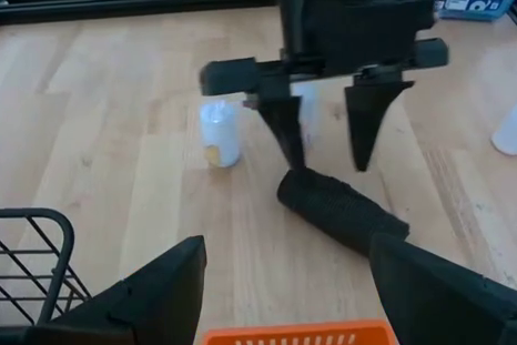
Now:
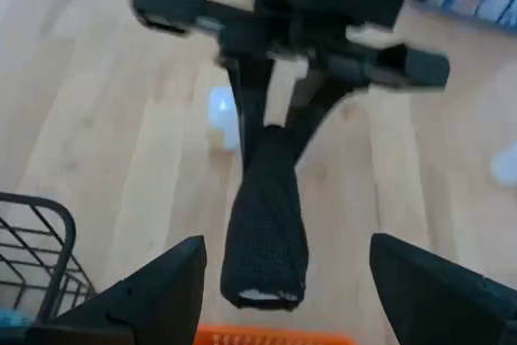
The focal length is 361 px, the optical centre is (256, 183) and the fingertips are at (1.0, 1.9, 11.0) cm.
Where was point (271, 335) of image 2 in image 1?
[298, 333]
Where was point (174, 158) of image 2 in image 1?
[175, 180]
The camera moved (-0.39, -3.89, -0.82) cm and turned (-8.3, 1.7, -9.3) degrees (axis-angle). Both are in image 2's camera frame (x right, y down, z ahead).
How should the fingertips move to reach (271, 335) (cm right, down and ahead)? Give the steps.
Match in image 1: (298, 333)
Lens distortion: small
With the camera's turn undone = (298, 333) rotated by (8.3, -1.7, 9.3) degrees = (266, 278)
Parallax in y = 278 - 335 = -57 px
Pixels from centre = 278 - 183 = 95 px
Depth = (focal length * move down - pixels from centre * move ahead) / parallax = (361 * (-3.89) - 95 * (-0.82)) / (-57) = (-1404.29 - (-77.9)) / (-57) = -1326.39 / (-57) = 23.3 cm
Right of the camera = (x - centre x) * depth / focal length = (271 - 256) * 23.3 / 361 = 1.0 cm
Down from the camera = (y - centre y) * depth / focal length = (335 - 183) * 23.3 / 361 = 9.8 cm
Offset = (right, down, depth) - fingertips = (1.0, 9.8, 23.3) - (1.0, 1.9, 11.0) = (0.0, 7.9, 12.3) cm
Between the fingers? no
